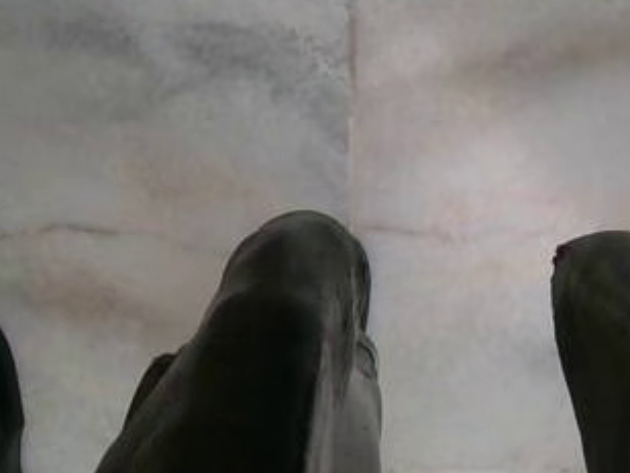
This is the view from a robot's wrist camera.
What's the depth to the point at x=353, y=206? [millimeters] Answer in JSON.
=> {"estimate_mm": 663}
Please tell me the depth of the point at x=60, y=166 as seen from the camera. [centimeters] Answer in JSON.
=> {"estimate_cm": 67.9}
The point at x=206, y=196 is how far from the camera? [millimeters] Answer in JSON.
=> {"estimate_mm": 671}
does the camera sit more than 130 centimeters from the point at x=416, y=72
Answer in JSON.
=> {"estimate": false}
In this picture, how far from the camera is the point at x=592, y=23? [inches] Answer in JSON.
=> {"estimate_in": 25.3}
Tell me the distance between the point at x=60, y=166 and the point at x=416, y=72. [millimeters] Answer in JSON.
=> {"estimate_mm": 293}
